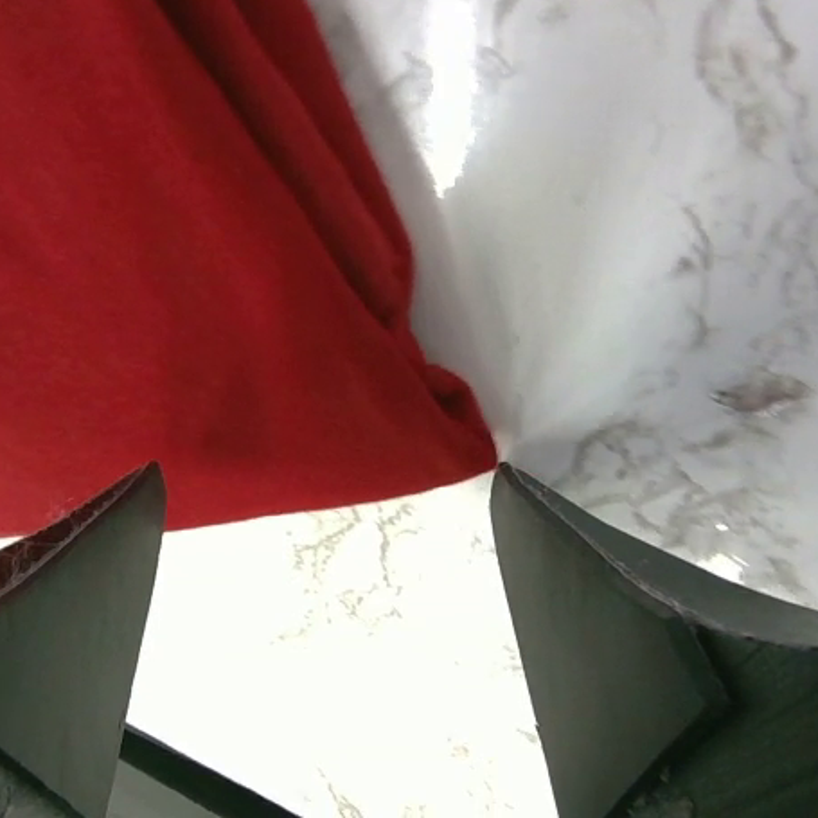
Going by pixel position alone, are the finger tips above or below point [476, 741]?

above

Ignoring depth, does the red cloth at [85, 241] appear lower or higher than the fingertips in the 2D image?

higher

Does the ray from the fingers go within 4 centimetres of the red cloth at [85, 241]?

no

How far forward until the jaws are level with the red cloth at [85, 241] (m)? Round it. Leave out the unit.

0.04

